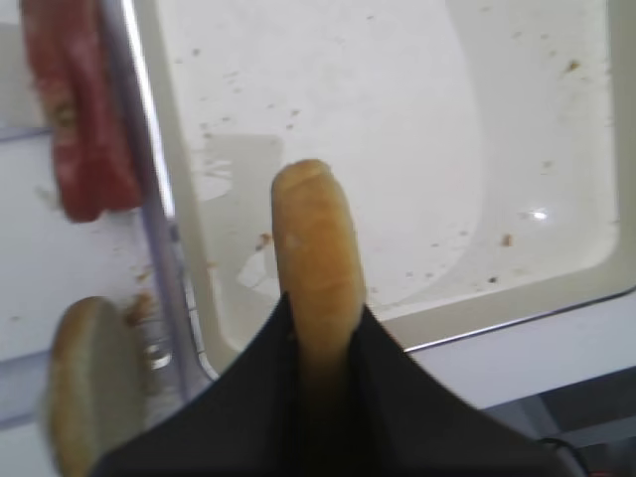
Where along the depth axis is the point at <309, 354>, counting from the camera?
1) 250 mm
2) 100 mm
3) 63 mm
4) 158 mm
2
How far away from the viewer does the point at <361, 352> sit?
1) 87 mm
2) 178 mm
1
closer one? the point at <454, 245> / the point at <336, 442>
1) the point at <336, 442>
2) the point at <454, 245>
1
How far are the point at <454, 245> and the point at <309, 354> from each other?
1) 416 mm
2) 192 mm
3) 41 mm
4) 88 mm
2
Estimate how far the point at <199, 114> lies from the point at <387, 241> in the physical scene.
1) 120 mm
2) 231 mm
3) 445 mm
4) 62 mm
1
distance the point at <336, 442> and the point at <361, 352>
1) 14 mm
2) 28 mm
2
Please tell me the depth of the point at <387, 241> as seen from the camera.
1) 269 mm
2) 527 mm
1
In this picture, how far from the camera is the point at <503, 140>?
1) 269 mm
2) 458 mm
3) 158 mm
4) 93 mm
1
